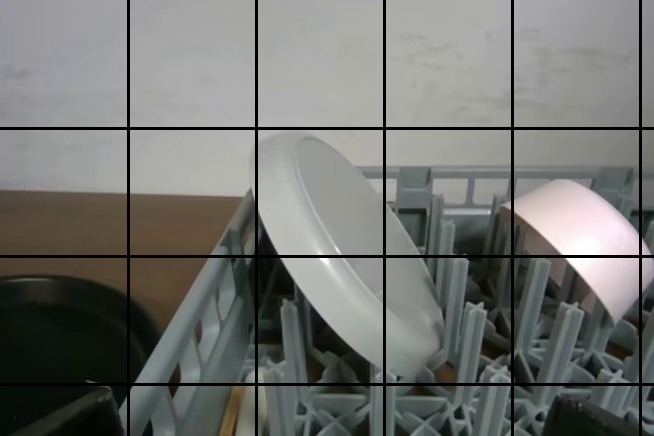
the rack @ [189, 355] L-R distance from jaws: 3.1 in to the left
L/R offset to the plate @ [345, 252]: 0.2 in to the right
